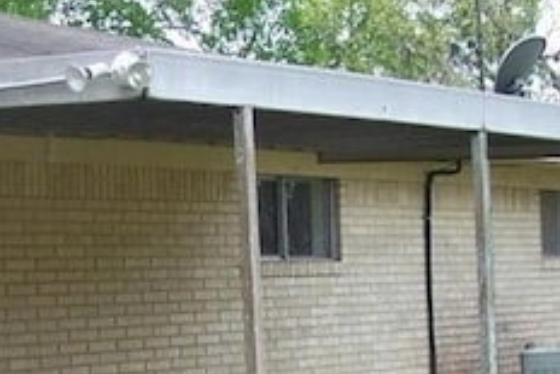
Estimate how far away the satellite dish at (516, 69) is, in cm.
973.4
